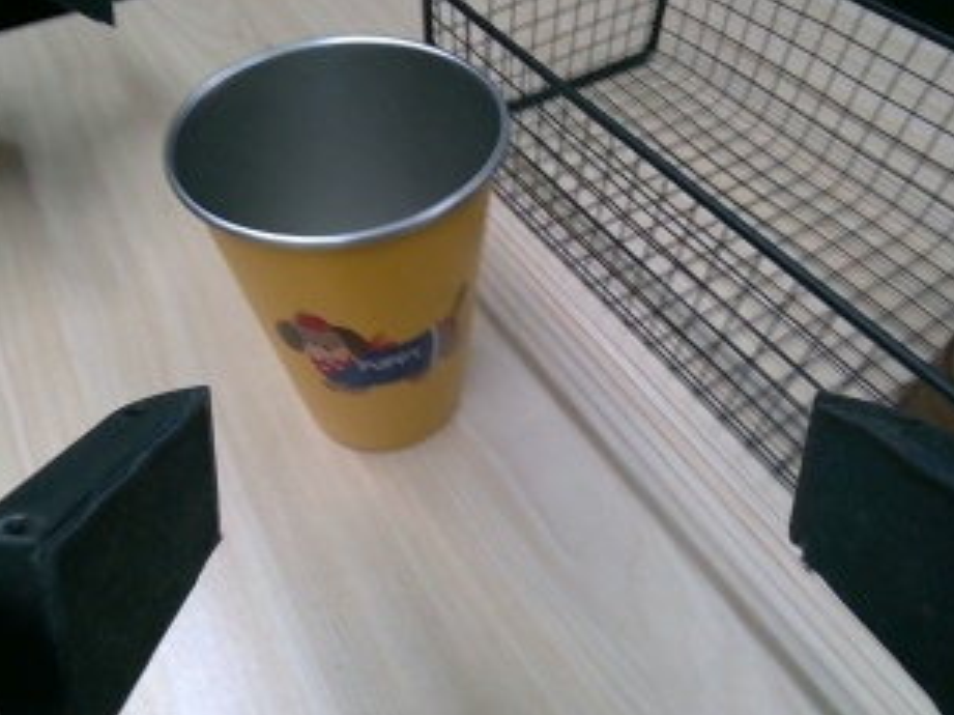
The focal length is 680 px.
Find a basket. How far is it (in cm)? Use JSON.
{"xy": [787, 172], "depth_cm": 32.4}
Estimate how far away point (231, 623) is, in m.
0.207
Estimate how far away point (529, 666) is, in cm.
19.7
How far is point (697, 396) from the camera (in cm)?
25.1
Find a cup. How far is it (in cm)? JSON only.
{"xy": [334, 150], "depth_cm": 21.5}
